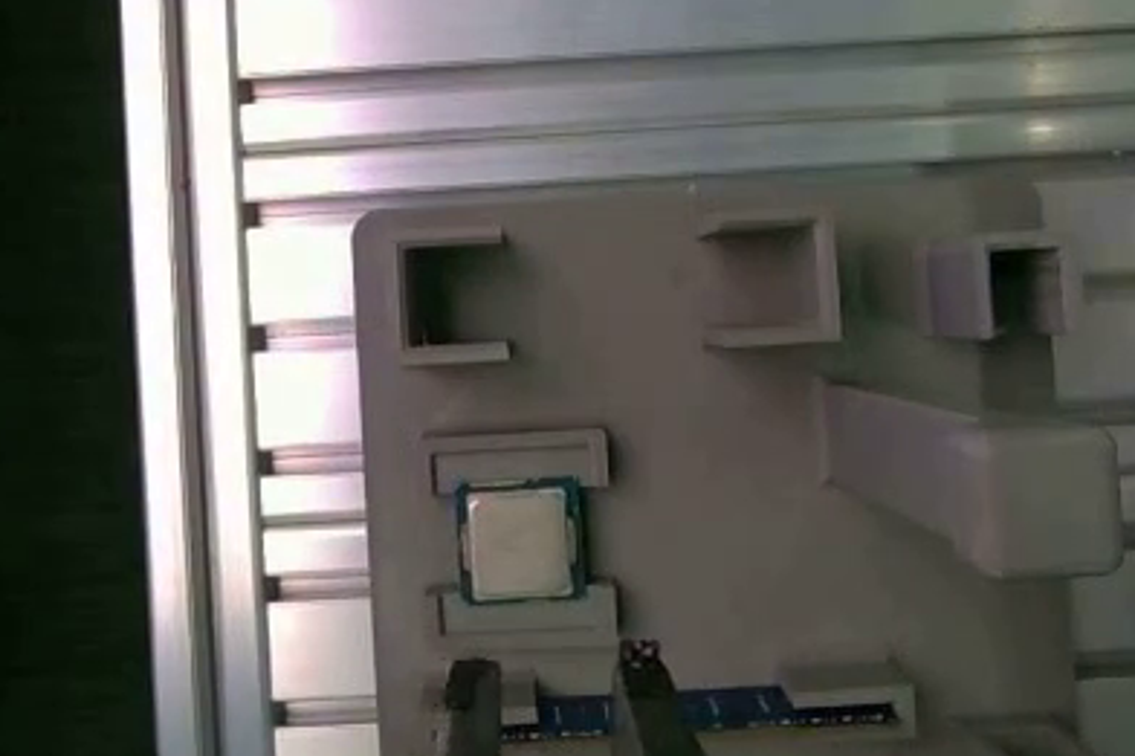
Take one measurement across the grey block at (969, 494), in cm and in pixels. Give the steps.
Actual size ≈ 2.7 cm
Opposite edges: (960, 553), (982, 422)
Size in the image = √((982 - 960)² + (553 - 422)²) = 133 px
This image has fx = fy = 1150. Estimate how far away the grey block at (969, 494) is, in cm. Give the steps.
Depth = focal length · actual size / size in the image = 1150 · 2.7 / 133 = 23.3 cm
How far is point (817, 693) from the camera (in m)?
0.336
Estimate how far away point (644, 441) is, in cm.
35.9
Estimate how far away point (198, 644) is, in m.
0.366
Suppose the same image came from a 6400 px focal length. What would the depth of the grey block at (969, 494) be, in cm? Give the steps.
Depth = focal length · actual size / size in the image = 6400 · 2.7 / 133 = 129.9 cm
